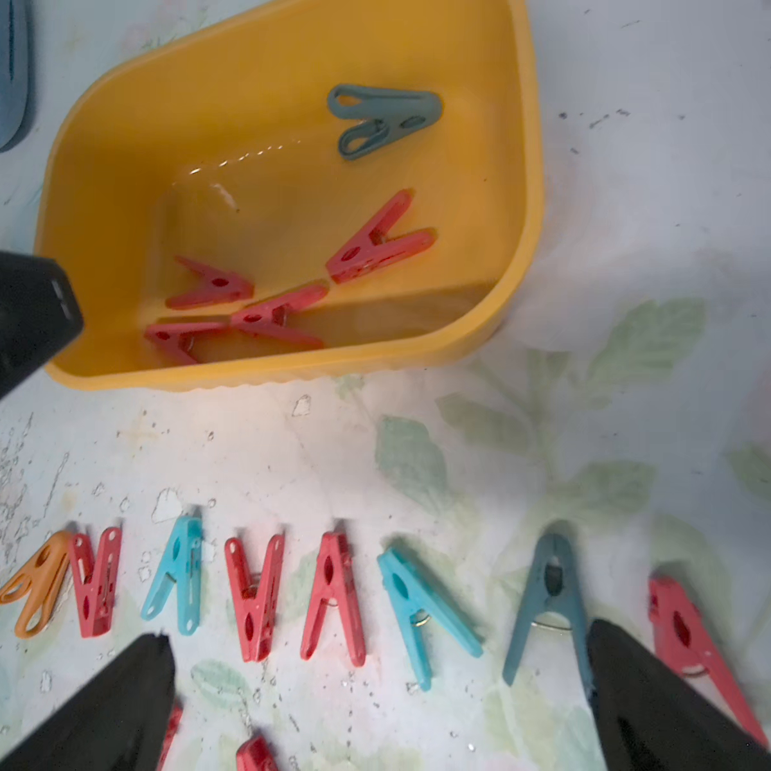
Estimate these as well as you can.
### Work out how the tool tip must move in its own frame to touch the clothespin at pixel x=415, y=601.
right: 2.0 centimeters, down: 7.3 centimeters and forward: 7.3 centimeters

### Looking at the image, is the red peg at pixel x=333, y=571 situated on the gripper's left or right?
left

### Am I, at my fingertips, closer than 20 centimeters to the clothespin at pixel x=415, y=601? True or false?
true

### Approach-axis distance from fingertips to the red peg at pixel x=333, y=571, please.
9.4 centimeters

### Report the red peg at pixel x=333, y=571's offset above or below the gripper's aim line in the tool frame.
down: 7.8 centimeters

